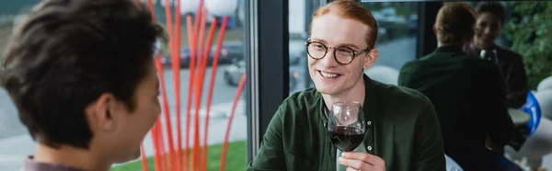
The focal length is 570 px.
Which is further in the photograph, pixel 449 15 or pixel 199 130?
pixel 449 15

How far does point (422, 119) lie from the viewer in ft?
5.23

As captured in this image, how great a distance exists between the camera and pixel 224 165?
2455mm

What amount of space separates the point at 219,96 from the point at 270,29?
34cm

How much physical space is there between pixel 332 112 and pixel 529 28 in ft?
12.0

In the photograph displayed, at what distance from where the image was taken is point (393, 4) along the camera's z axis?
4055mm

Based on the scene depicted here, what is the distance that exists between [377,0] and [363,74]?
706 millimetres

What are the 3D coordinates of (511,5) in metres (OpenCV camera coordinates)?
(1.88, -0.64, 4.52)

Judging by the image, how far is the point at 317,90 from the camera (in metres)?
1.60

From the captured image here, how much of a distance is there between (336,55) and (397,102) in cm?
24

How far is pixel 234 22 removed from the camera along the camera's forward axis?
227cm

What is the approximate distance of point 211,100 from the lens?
88.2 inches

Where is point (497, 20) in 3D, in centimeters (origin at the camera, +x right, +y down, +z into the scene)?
(135, -39, 346)

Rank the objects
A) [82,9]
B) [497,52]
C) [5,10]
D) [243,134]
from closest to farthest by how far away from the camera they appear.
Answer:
1. [82,9]
2. [5,10]
3. [243,134]
4. [497,52]

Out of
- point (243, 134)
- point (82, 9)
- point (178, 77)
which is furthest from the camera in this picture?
point (243, 134)

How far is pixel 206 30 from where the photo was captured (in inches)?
84.7

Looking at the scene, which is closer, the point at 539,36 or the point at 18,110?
the point at 18,110

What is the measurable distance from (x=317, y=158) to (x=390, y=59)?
2.75 meters

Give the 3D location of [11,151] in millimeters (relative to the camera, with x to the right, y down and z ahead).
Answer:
(-783, 195, 1682)

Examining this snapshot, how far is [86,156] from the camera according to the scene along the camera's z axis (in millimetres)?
877

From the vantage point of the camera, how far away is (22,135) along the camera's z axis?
165 centimetres

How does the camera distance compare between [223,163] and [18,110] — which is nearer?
[18,110]

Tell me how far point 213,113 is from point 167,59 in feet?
1.16
